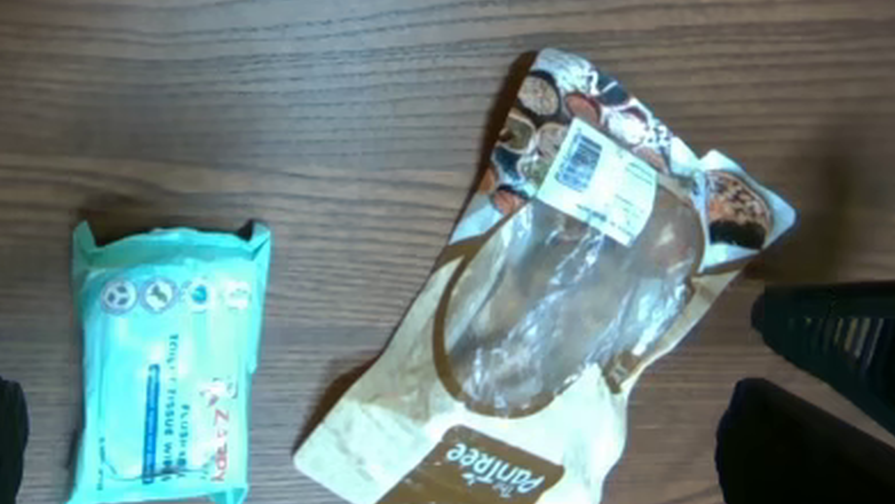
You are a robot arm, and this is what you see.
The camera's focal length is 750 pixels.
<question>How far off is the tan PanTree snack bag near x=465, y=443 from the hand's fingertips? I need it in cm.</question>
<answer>About 26 centimetres from the tan PanTree snack bag near x=465, y=443.</answer>
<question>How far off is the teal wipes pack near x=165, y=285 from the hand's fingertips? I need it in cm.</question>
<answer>About 21 centimetres from the teal wipes pack near x=165, y=285.</answer>
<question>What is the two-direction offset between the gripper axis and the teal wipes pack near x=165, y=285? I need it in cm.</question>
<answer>The sideways and vertical offset from the gripper's axis to the teal wipes pack near x=165, y=285 is 8 centimetres to the left and 11 centimetres down.</answer>
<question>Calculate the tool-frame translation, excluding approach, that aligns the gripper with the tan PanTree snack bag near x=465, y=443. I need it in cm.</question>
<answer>The sideways and vertical offset from the gripper's axis to the tan PanTree snack bag near x=465, y=443 is 5 centimetres to the right and 19 centimetres down.</answer>
